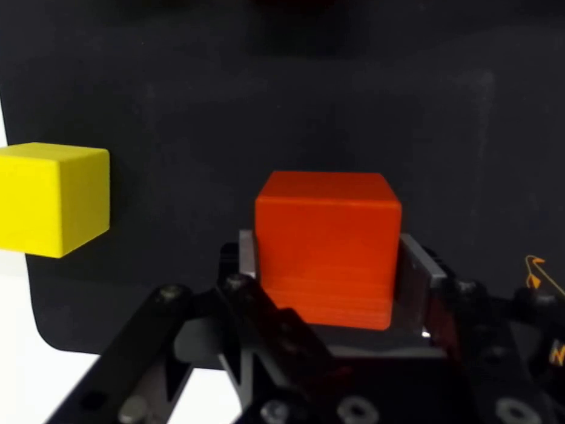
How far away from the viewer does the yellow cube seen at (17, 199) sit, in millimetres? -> 215 millimetres.
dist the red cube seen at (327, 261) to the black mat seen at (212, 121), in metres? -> 0.115 metres.
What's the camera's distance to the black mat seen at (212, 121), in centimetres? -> 24.1 centimetres.
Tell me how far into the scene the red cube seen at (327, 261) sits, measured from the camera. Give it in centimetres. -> 16.0 centimetres.
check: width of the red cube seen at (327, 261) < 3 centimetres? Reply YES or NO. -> NO.
